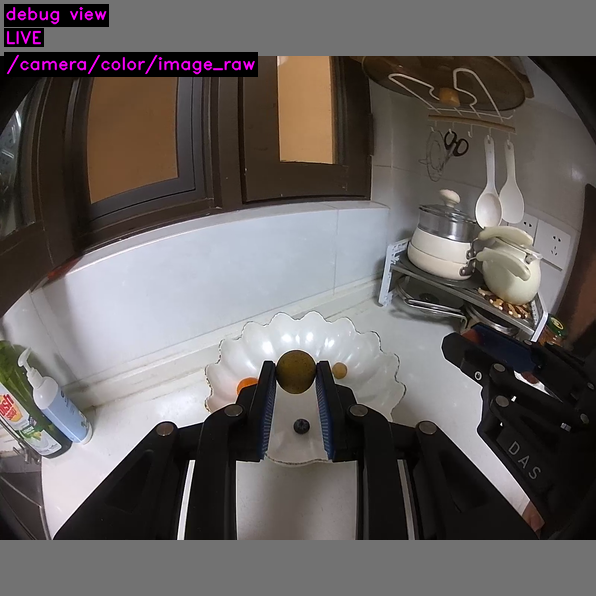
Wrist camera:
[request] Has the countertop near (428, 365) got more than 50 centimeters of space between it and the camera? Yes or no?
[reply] No.
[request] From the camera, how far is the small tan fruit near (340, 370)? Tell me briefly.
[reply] Somewhere near 36.5 centimeters.
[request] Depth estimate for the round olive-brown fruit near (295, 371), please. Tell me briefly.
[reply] 10.9 centimeters.
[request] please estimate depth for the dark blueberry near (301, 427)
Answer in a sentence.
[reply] The depth is 28.3 centimeters.
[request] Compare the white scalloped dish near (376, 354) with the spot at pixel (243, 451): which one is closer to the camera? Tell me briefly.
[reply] Closer: the spot at pixel (243, 451)
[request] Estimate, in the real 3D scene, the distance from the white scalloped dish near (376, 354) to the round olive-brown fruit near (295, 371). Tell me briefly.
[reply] Estimated: 28.4 centimeters.
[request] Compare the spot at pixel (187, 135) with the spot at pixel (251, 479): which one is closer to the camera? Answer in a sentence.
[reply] That's the spot at pixel (251, 479).
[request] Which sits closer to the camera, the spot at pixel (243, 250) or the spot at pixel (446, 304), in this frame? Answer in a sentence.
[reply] The spot at pixel (243, 250) is closer.
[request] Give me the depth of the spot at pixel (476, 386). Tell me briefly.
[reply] 32.5 centimeters from the camera.
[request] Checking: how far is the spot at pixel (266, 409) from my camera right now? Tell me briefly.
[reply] Close to 8.0 centimeters.
